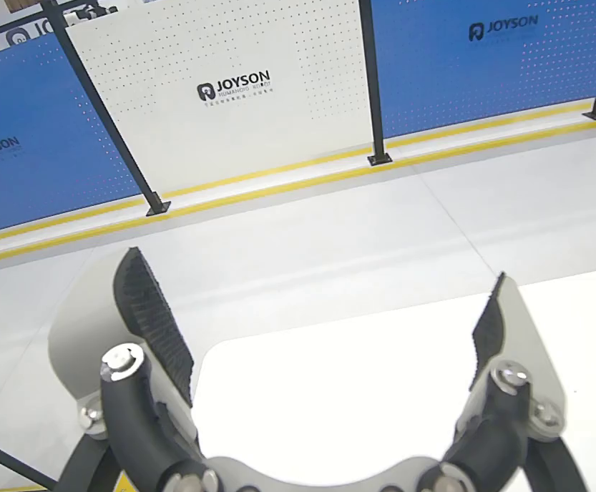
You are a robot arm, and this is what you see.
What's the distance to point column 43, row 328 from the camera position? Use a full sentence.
The camera is separated from point column 43, row 328 by 164.4 cm.
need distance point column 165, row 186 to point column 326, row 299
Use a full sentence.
The direct distance between point column 165, row 186 and point column 326, row 299 works out to 142.4 cm.
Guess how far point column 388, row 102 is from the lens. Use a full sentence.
In camera coordinates, point column 388, row 102 has a depth of 196.8 cm.
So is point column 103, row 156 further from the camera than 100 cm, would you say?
Yes
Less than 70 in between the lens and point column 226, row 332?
Yes
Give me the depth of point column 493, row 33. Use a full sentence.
The estimated depth of point column 493, row 33 from the camera is 175.8 cm.
